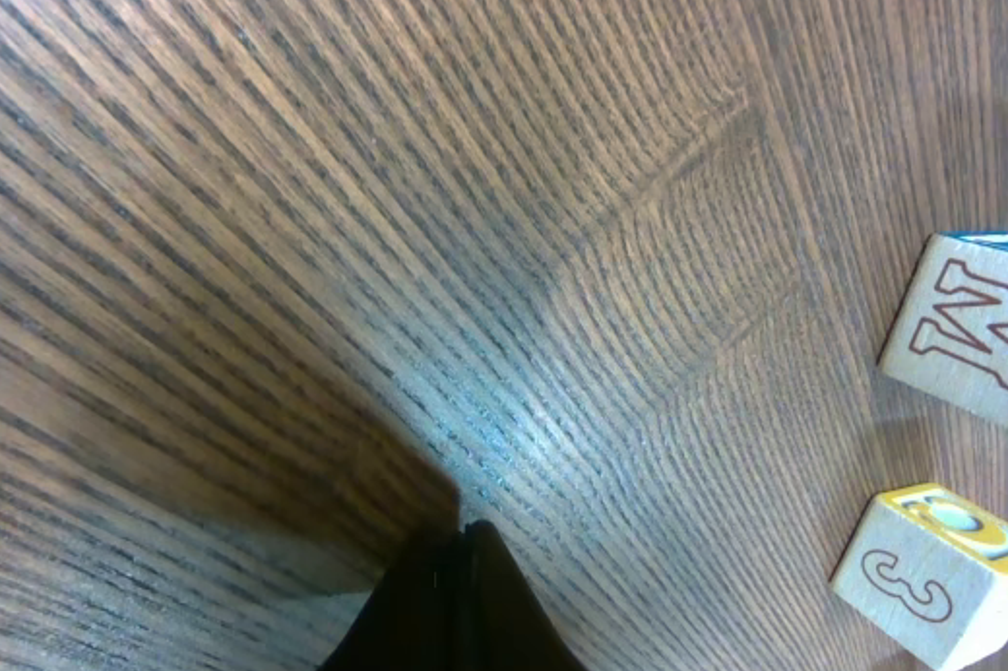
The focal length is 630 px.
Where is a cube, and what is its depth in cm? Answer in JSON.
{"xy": [945, 571], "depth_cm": 14.4}
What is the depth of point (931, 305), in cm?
12.2
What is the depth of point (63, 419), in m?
0.07
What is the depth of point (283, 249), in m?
0.07
